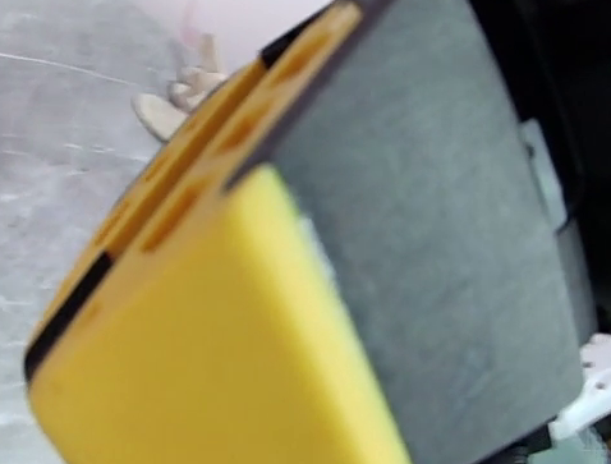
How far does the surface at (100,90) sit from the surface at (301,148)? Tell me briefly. approx 440 millimeters
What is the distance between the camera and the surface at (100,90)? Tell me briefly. Estimated at 428 millimeters.
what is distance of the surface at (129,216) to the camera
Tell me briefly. Maybe 72 millimeters.
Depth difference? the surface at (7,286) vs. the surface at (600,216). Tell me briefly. 212 millimeters.
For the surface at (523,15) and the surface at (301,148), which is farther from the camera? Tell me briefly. The surface at (523,15) sits farther back.
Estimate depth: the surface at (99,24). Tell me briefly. 476 millimeters or so.
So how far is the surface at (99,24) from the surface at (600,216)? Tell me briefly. Roughly 516 millimeters.
